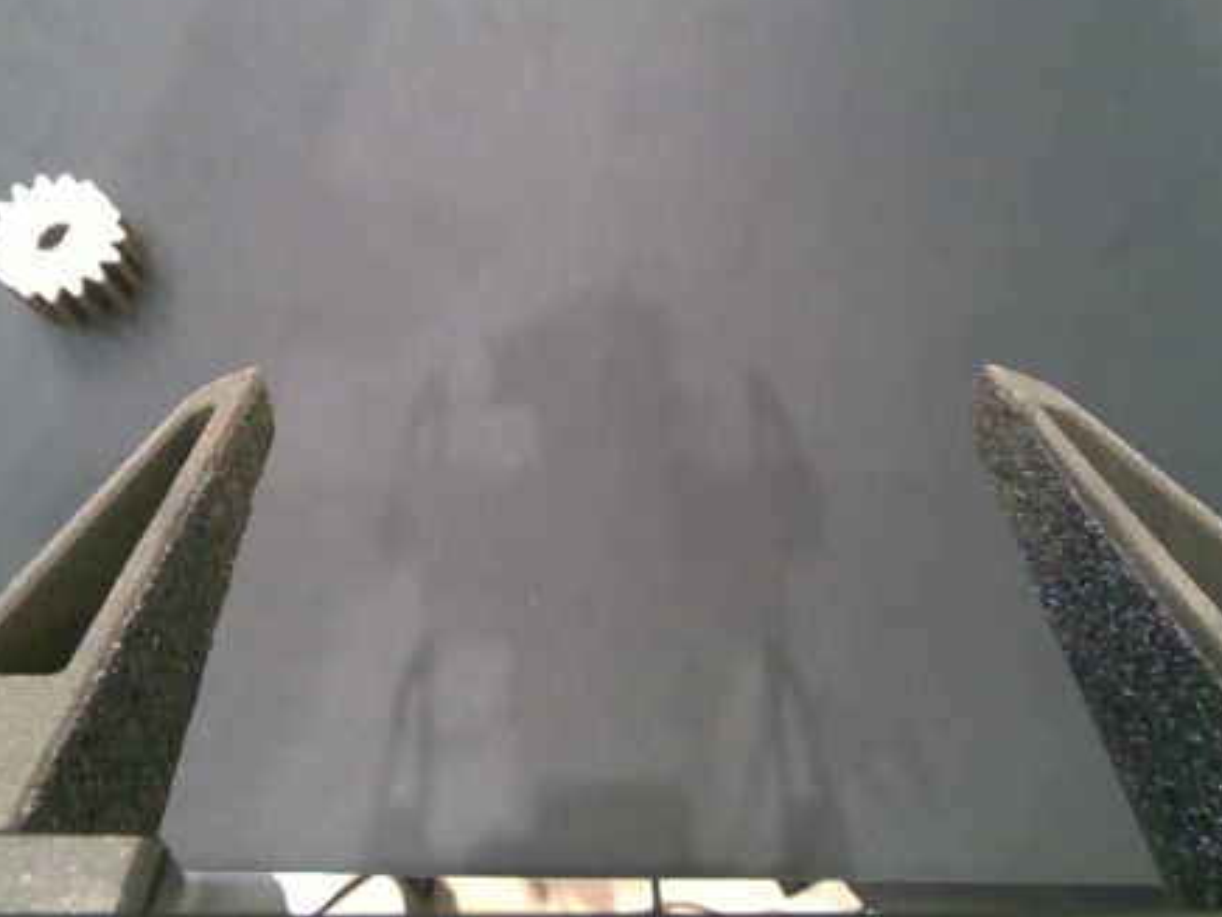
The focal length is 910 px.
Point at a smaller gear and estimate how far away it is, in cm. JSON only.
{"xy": [60, 250], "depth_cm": 28.4}
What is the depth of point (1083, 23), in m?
0.340
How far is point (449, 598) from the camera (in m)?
0.272
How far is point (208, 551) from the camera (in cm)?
10.3
